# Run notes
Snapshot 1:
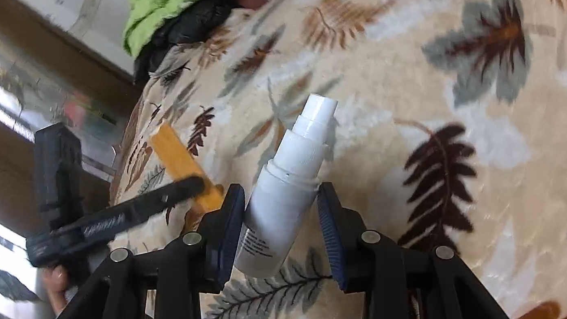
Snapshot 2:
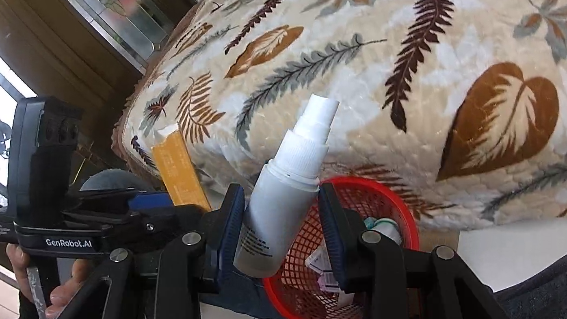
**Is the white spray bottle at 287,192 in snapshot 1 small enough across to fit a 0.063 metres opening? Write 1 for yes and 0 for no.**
1

